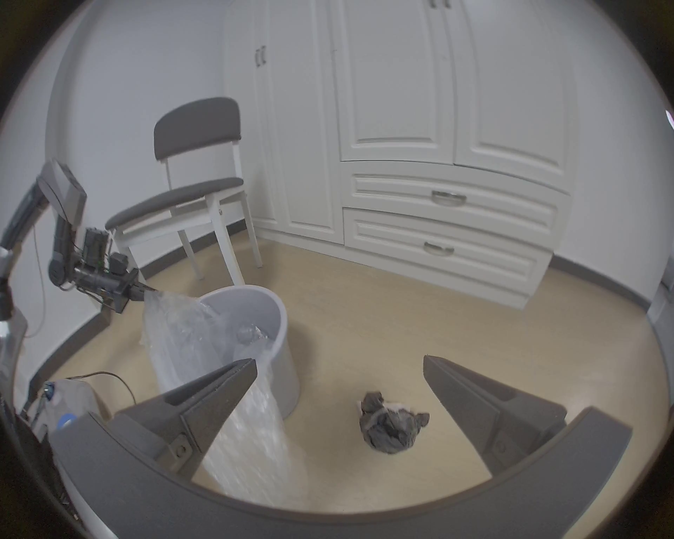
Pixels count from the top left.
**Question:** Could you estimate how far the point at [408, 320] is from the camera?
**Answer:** approx. 21.4 inches

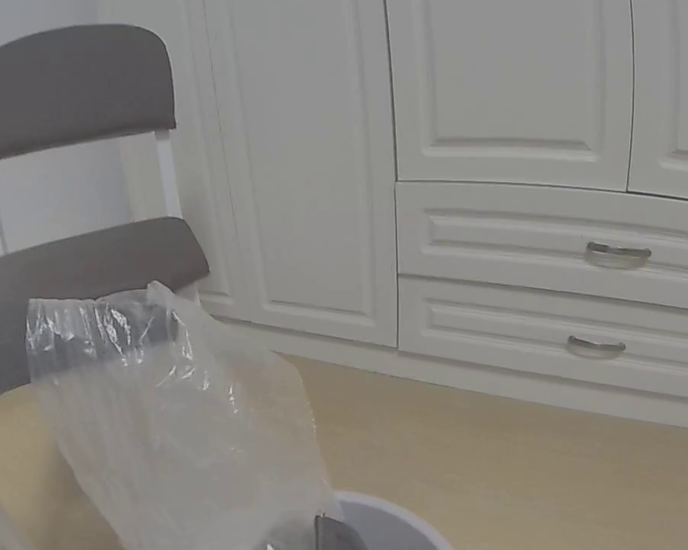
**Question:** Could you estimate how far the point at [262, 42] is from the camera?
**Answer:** approx. 29.2 inches

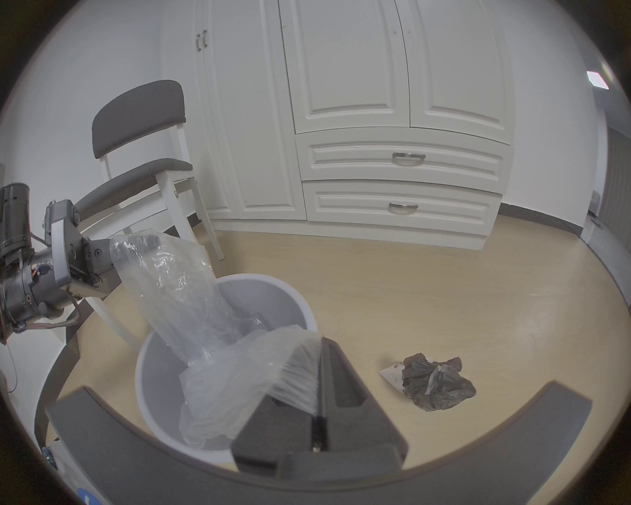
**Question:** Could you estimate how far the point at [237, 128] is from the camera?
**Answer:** approx. 23.1 inches

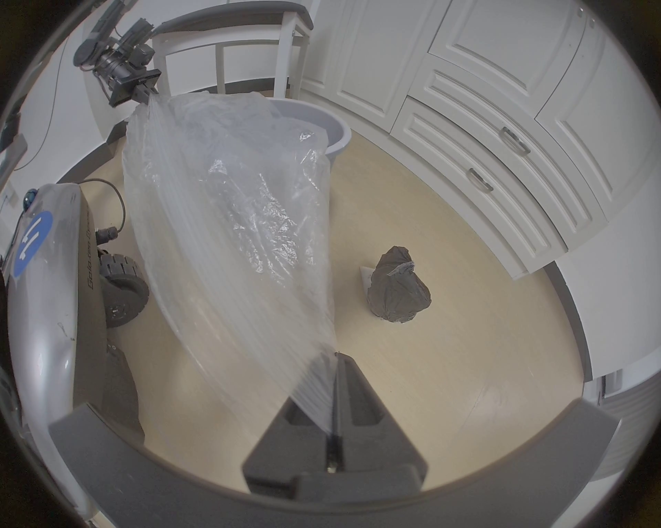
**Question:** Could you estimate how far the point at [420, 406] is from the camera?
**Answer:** approx. 10.9 inches

